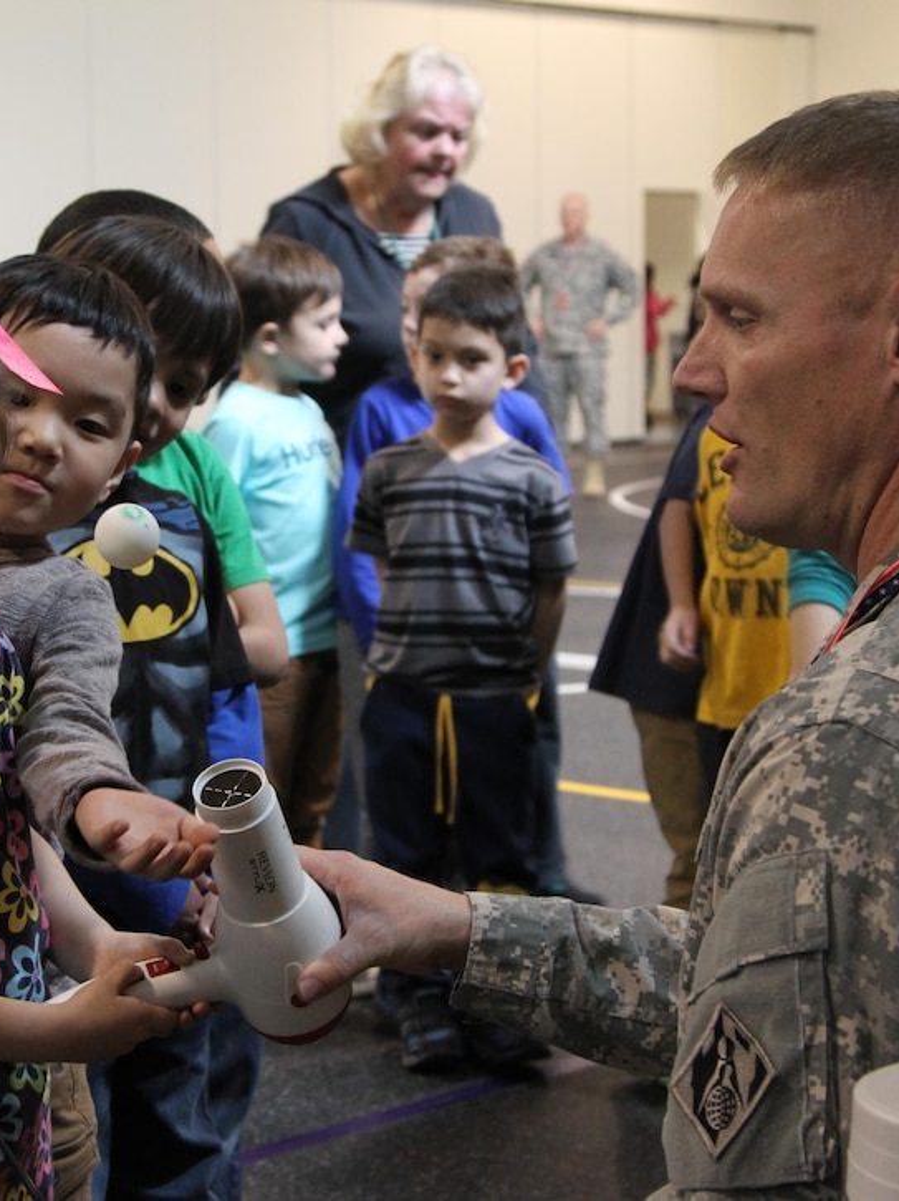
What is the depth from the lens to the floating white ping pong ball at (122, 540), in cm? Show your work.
Edge pixels: (126, 502), (126, 570)
Real size across the view ≈ 8.1 cm
Size in pixels = 570 - 502 = 68 px
Focal length ≈ 1870 px
Distance from the camera = focal length · real size / size in pixels = 1870 · 8.1 / 68 = 222.8 cm
